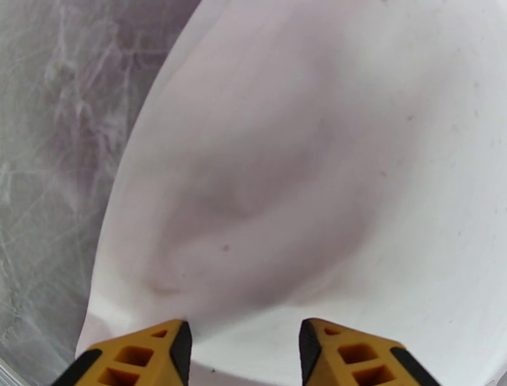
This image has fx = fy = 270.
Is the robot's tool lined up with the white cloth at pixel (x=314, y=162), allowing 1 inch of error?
no
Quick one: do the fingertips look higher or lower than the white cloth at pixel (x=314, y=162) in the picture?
lower
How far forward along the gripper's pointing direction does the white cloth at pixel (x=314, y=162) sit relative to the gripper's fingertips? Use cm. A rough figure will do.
3 centimeters
